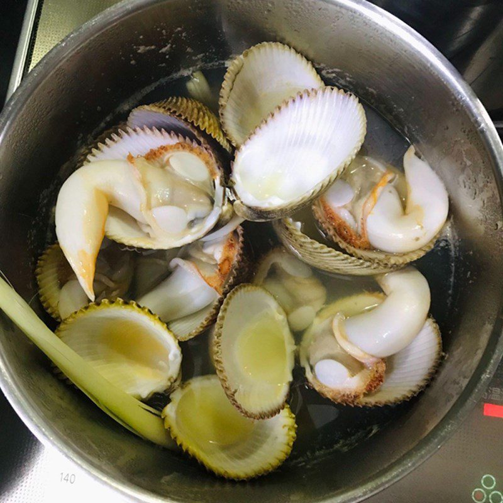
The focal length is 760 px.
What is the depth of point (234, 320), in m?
0.32
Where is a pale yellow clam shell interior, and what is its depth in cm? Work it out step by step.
Position in the image: (227, 431)
Opposite edges: (168, 404), (285, 458)
Size in the image = sqrt((285 - 168)^2 + (458 - 404)^2) = 129 px
Real size ≈ 5.3 cm
Distance from the camera = focal length * real size / size in the image = 760 * 5.3 / 129 = 31.2 cm
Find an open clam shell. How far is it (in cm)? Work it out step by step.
Position in the image: (156, 151)
Opposite edges: (129, 128), (182, 244)
Size in the image = sqrt((182 - 129)^2 + (244 - 128)^2) = 128 px
Real size ≈ 5.4 cm
Distance from the camera = focal length * real size / size in the image = 760 * 5.4 / 128 = 32.1 cm
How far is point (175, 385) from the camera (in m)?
0.32
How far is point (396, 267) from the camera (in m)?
0.33
